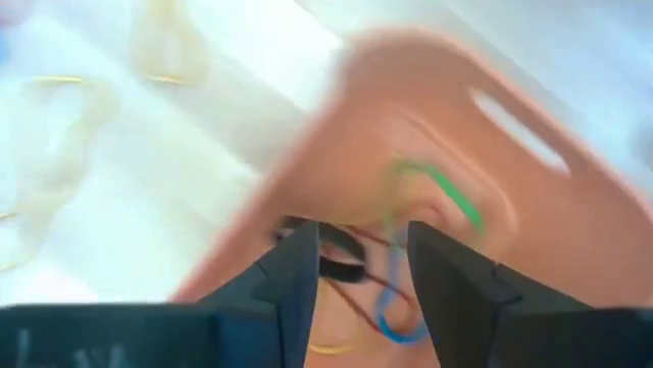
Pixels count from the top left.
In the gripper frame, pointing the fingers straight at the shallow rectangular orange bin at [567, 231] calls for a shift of 12.7 cm right and 3.7 cm down.
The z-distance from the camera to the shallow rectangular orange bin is 18.8 cm.
